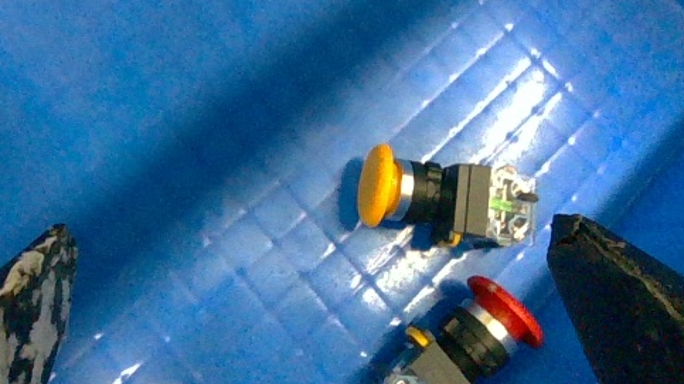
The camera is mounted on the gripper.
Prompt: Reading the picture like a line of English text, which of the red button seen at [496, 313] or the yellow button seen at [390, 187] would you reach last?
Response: The red button

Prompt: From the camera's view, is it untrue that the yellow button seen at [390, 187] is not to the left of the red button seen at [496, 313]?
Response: Yes

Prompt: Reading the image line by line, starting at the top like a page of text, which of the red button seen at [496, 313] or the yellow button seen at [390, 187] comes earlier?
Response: The yellow button

